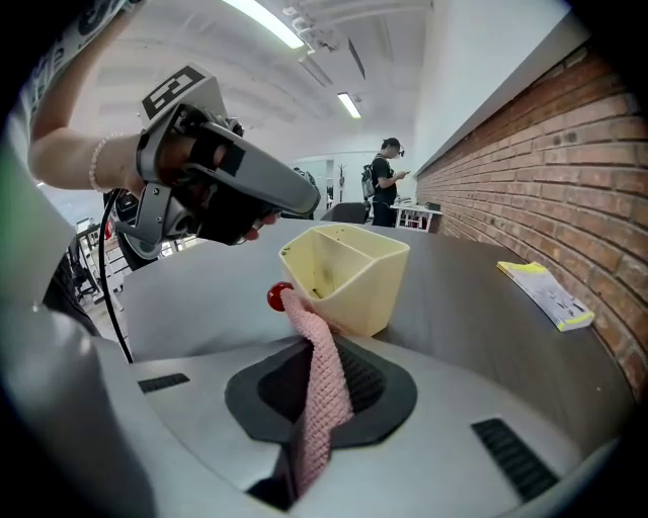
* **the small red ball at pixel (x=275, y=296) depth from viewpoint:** 14.5 centimetres
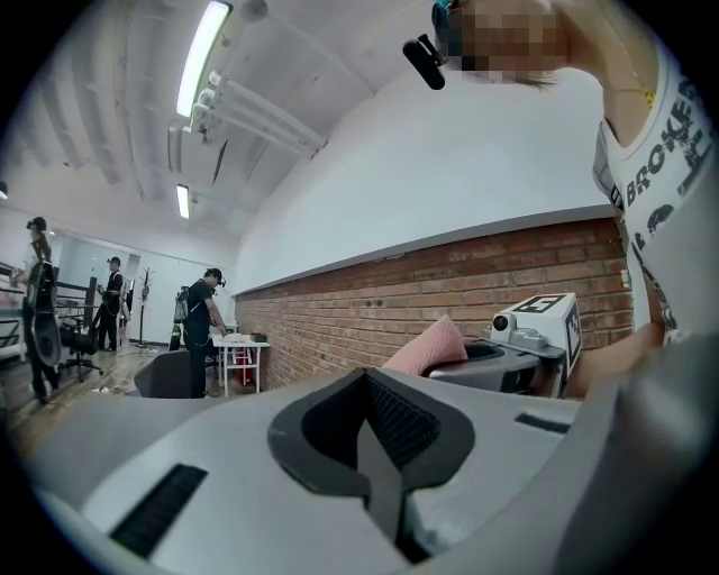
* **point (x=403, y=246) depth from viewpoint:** 71.0 centimetres
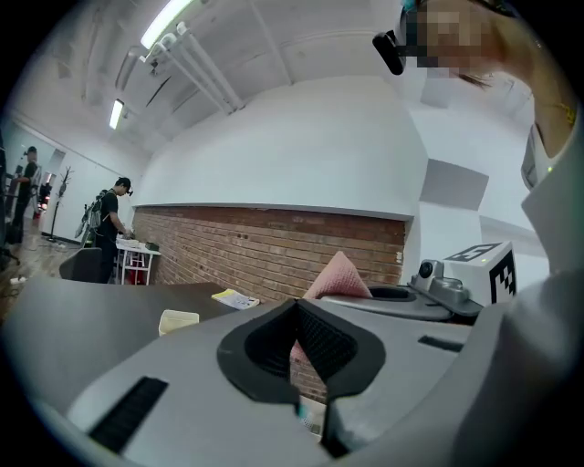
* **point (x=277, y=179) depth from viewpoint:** 90.3 centimetres
